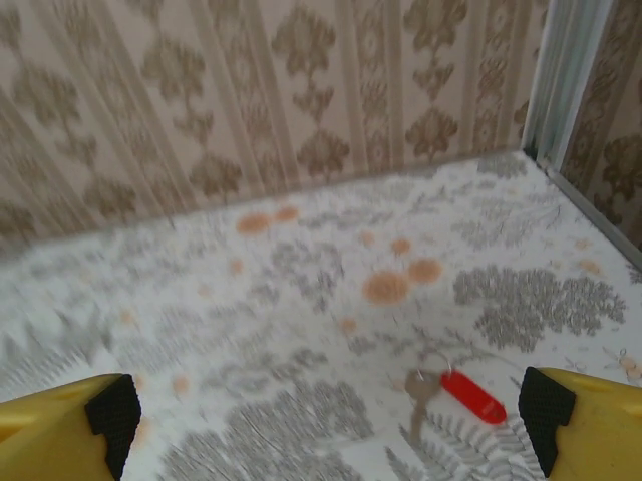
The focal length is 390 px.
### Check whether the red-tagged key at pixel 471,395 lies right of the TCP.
Yes.

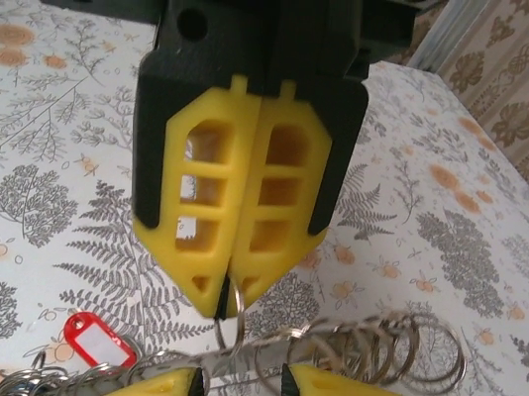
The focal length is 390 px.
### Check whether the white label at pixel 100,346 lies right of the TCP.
No.

